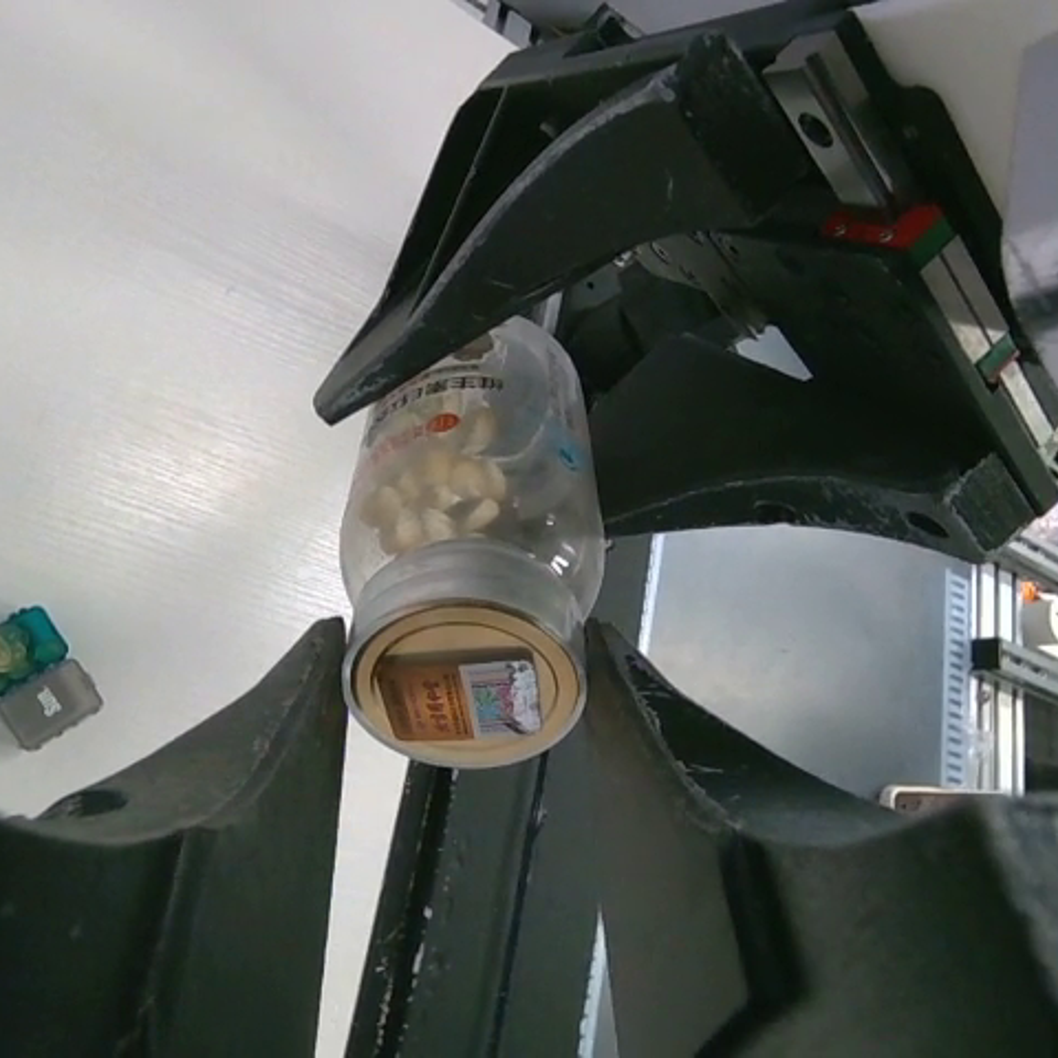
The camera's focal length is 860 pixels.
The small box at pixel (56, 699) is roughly 3 cm across.
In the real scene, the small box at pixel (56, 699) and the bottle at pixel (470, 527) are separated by 32 cm, point to point.
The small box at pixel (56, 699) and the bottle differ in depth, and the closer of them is the bottle.
